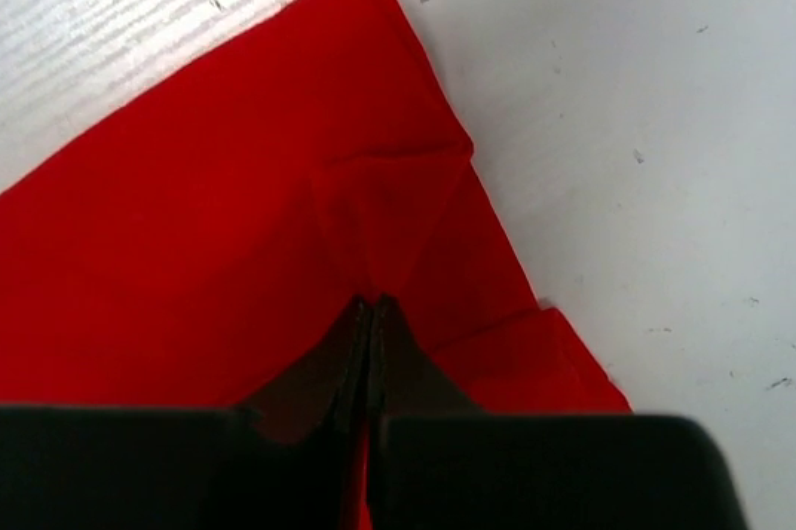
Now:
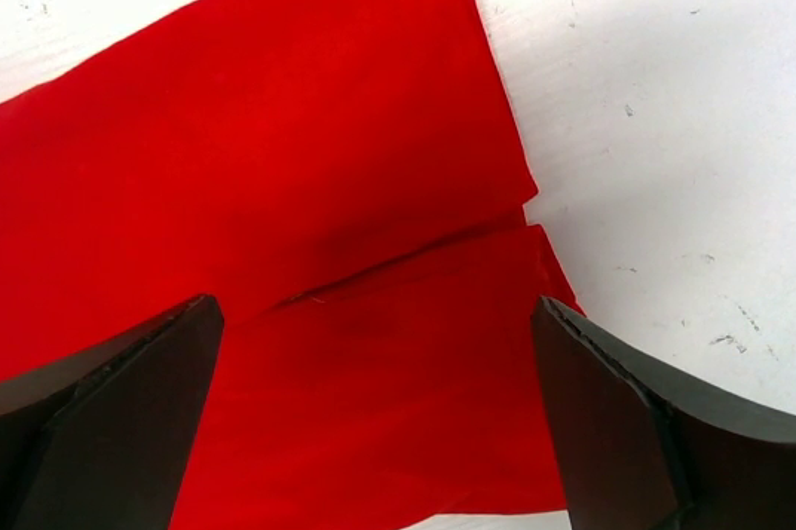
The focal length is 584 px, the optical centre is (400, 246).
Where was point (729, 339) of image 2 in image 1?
[786, 381]
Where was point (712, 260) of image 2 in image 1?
[756, 303]
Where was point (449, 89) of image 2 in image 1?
[421, 172]
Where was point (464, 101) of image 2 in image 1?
[441, 183]
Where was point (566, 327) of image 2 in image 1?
on the gripper
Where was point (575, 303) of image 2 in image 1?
[607, 380]
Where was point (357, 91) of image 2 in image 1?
[310, 194]
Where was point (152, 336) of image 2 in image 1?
on the gripper
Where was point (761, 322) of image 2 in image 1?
out of view
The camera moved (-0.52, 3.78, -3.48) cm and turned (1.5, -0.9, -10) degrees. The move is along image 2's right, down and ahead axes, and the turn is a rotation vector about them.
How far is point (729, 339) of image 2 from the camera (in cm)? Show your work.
In image 1: (786, 381)
Lens distortion: small
With the camera's turn undone = (786, 381) rotated by (-1.5, 0.9, 10) degrees = (771, 466)
Parallax in y = 466 − 339 = 127 px
Pixels from centre = 466 − 246 = 220 px
Depth = (focal length × move down − pixels from centre × move ahead) / parallax = (584 × 3.78 − 220 × (-3.48)) / 127 = (2207.52 − (-765.6)) / 127 = 2973.12 / 127 = 23.4 cm
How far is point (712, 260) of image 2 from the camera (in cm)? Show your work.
In image 1: (756, 303)
Lens distortion: small
With the camera's turn undone = (756, 303) rotated by (-1.5, 0.9, 10) degrees = (753, 382)
Parallax in y = 382 − 260 = 122 px
Pixels from centre = 382 − 246 = 136 px
Depth = (focal length × move down − pixels from centre × move ahead) / parallax = (584 × 3.78 − 136 × (-3.48)) / 122 = (2207.52 − (-473.28)) / 122 = 2680.8 / 122 = 22.0 cm
